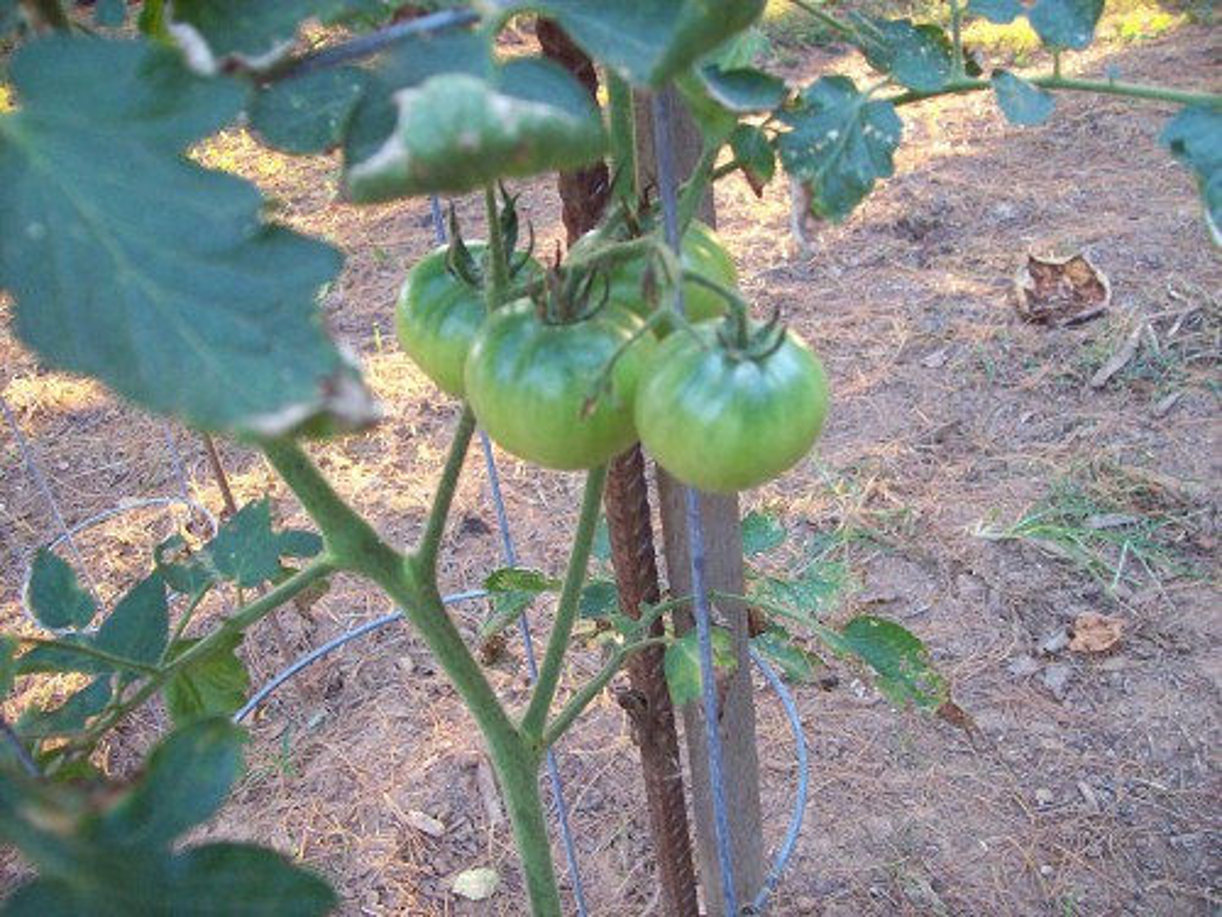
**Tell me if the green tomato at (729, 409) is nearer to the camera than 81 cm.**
Yes.

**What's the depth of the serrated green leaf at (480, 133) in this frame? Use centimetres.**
45.8 cm.

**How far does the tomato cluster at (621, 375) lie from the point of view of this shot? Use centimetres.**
57.6 cm.

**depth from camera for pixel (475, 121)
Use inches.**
18.0 in.

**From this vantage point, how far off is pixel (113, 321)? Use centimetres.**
46.1 cm.

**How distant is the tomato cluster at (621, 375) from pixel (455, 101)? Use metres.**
0.143 m.

